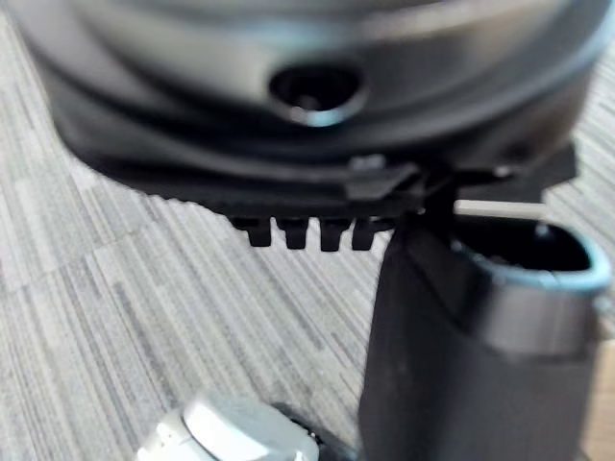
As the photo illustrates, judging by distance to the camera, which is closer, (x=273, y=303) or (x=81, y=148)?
(x=81, y=148)

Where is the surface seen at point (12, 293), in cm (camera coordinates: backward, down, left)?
(-51.2, 7.8, 56.9)

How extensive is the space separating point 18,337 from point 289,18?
695 millimetres

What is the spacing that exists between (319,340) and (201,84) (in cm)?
50.1

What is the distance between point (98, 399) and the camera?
0.46 meters

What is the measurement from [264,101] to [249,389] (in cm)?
50.6

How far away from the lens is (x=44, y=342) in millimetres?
484

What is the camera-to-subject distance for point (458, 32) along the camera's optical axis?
0.06 metres

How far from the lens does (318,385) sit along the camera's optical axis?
494 mm

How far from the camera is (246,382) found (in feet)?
1.59

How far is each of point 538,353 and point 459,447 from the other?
0.098 ft

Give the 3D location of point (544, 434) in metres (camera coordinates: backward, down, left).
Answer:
(-0.074, 0.048, -0.058)

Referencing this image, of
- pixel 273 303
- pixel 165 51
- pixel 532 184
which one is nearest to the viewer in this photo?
pixel 532 184

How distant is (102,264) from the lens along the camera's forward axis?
0.55 metres

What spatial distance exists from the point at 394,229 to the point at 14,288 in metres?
0.74

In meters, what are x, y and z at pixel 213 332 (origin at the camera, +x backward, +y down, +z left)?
(-0.515, 0.150, 0.195)

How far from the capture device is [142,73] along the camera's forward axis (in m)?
0.07

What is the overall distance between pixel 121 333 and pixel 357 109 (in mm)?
594

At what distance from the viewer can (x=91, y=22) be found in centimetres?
7.1

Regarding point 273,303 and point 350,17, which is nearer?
point 350,17

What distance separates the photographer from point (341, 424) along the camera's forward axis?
0.47 metres

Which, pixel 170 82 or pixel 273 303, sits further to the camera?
pixel 273 303

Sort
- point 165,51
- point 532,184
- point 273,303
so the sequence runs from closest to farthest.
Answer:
point 532,184
point 165,51
point 273,303
